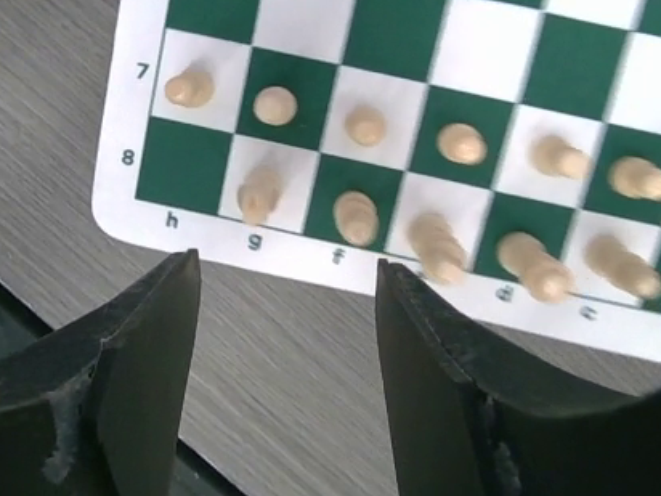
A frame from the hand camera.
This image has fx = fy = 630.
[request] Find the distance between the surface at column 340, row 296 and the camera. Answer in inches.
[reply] approx. 11.0 in
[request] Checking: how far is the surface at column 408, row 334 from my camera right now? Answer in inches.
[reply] approx. 4.3 in
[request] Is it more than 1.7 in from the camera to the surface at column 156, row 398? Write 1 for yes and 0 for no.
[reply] 1
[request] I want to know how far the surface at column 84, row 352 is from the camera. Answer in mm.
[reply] approx. 88 mm
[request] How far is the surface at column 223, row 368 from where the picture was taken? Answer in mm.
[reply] approx. 290 mm
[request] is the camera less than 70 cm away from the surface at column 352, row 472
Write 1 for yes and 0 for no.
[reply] 1
